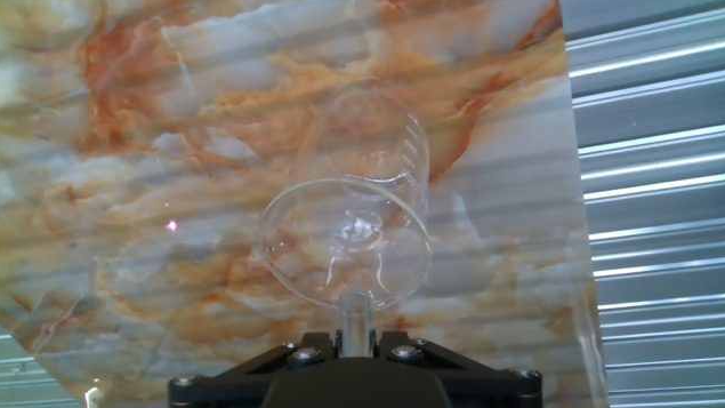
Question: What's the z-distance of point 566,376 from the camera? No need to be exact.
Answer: About 50 cm.

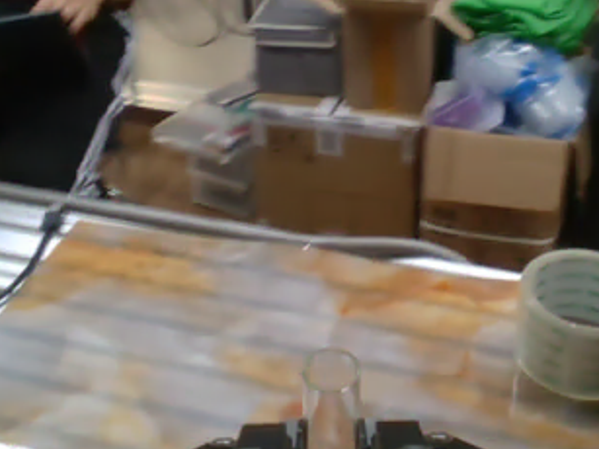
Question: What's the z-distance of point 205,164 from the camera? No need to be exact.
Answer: About 224 cm.

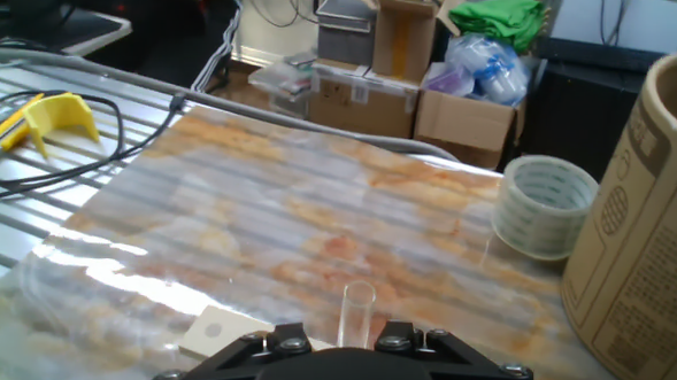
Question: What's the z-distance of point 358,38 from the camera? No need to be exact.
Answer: About 175 cm.

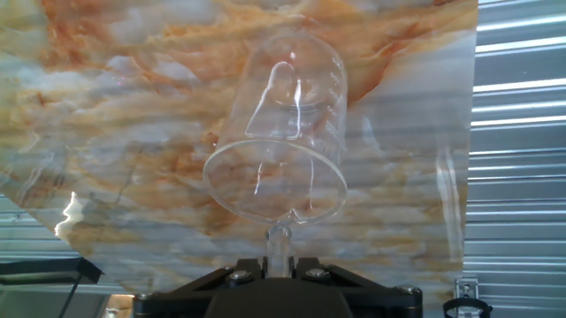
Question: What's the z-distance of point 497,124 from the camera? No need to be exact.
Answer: About 35 cm.

